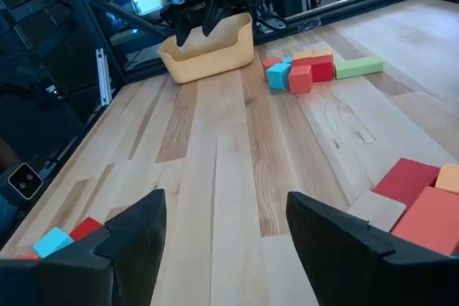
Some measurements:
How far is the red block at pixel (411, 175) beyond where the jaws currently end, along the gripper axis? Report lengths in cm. 10.9 cm
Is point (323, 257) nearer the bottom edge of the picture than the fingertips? yes
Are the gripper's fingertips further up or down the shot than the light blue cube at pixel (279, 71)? down
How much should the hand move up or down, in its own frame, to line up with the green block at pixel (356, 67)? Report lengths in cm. 3.4 cm up
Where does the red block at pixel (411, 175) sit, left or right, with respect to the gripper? right
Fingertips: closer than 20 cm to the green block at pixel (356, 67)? no
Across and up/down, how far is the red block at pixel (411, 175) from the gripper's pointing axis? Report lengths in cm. 16.2 cm right and 3.9 cm down
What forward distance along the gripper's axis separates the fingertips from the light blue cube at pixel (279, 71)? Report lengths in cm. 35.7 cm
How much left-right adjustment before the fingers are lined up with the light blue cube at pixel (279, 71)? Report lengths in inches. 4.3 in right
